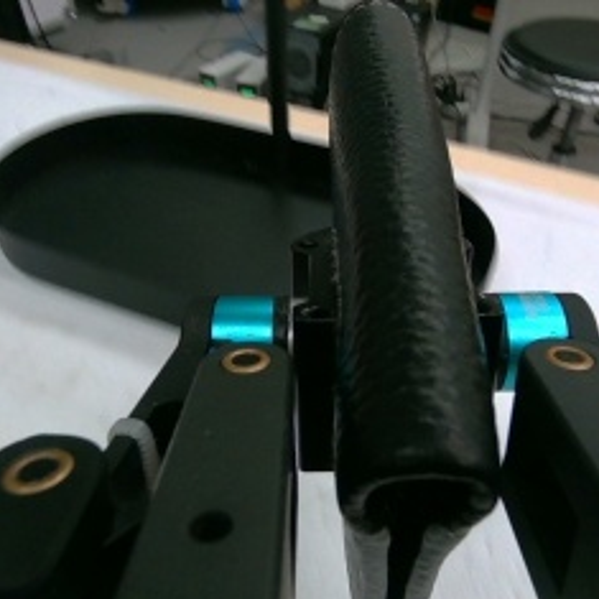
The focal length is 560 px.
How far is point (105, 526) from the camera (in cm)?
5.9
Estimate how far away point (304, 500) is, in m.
0.213
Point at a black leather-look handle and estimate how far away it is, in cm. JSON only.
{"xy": [416, 429], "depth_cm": 6.6}
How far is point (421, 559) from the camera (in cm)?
8.1
